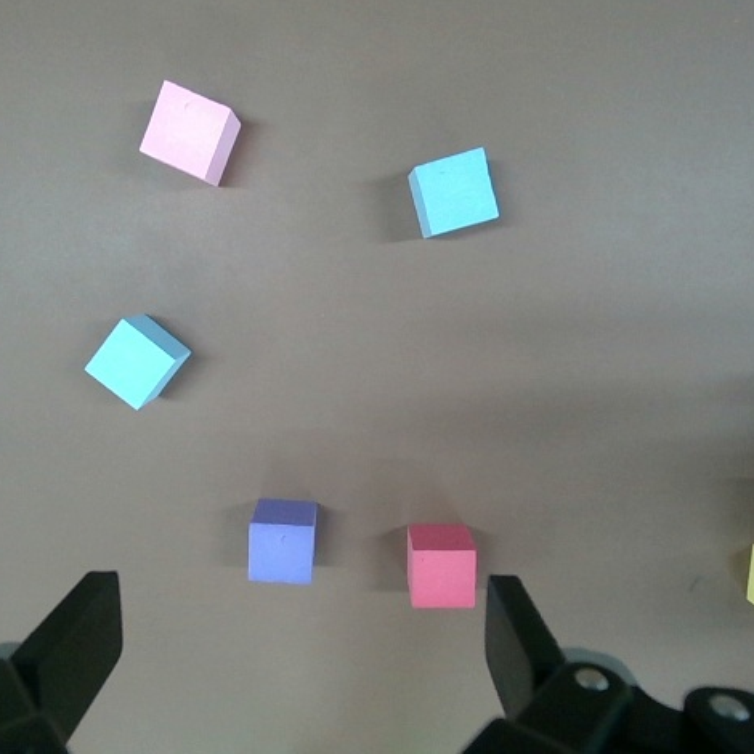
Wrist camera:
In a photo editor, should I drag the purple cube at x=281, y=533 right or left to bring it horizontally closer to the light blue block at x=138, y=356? Left
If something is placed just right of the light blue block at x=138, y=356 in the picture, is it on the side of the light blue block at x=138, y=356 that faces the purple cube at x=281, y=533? Yes
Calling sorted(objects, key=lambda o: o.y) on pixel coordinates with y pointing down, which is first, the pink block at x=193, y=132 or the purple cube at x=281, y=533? The pink block
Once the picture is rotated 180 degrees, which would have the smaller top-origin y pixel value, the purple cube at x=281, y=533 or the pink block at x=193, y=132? The purple cube
